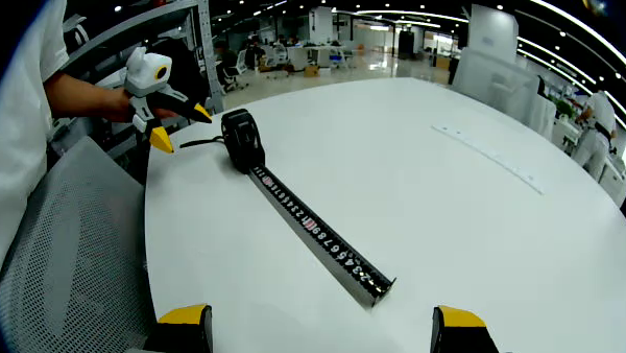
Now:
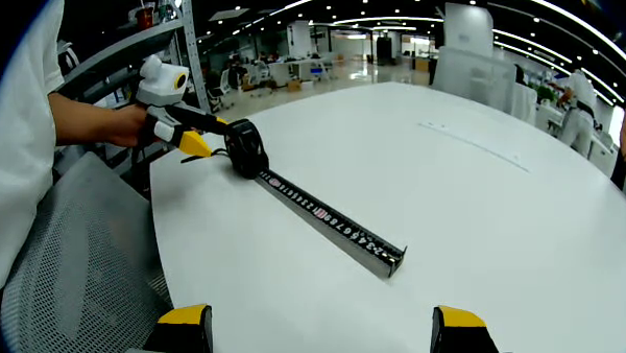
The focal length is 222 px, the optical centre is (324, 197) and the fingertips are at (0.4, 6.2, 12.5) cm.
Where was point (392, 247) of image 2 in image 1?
[380, 274]
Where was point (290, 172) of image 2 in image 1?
[286, 168]
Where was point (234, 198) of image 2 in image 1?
[227, 192]
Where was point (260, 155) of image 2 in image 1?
[256, 148]
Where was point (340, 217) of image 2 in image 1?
[329, 232]
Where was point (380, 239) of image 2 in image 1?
[368, 264]
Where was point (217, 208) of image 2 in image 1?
[207, 203]
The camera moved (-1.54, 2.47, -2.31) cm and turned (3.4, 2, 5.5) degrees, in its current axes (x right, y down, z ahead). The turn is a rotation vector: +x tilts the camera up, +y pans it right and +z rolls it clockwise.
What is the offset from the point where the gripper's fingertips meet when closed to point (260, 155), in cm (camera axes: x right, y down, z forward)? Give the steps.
Same point in image 1: (256, 148)
Lens distortion: small
With the camera's turn undone = (256, 148) rotated by (-3.4, -2, -5.5) degrees = (244, 168)
Shift in x = 244 − 260 = -16 px
Pixels from centre = 244 − 324 = -80 px
Depth = (focal length × move right − pixels from centre × move ahead) ÷ shift = (222 × (-1.54) − (-80) × (-2.31)) ÷ (-16) = (-341.88 − 184.8) ÷ (-16) = -526.68 ÷ (-16) = 32.9 cm
Right of the camera ≈ -9.9 cm
Down from the camera ≈ -6.5 cm
Offset = (right, down, depth) − fingertips = (-9.9, -6.5, 32.9) − (0.4, 6.2, 12.5) = (-10.3, -12.7, 20.4) cm
Between the fingers? no
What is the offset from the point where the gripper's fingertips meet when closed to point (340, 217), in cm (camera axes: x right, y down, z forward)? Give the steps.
Same point in image 1: (329, 232)
Lens distortion: small
With the camera's turn undone = (329, 232) rotated by (-3.4, -2, -5.5) degrees = (325, 245)
Shift in y = 245 − 217 = 28 px
Pixels from centre = 245 − 197 = 48 px
Depth = (focal length × move down − pixels from centre × move ahead) ÷ shift = (222 × 2.47 − 48 × (-2.31)) ÷ 28 = (548.34 − (-110.88)) ÷ 28 = 659.22 ÷ 28 = 23.5 cm
Right of the camera = (x − centre x) × depth ÷ focal length = (340 − 324) × 23.5 ÷ 222 = 1.7 cm
Down from the camera = (y − centre y) × depth ÷ focal length = (217 − 197) × 23.5 ÷ 222 = 2.1 cm
Offset = (right, down, depth) − fingertips = (1.7, 2.1, 23.5) − (0.4, 6.2, 12.5) = (1.3, -4.1, 11.0) cm
Between the fingers? no
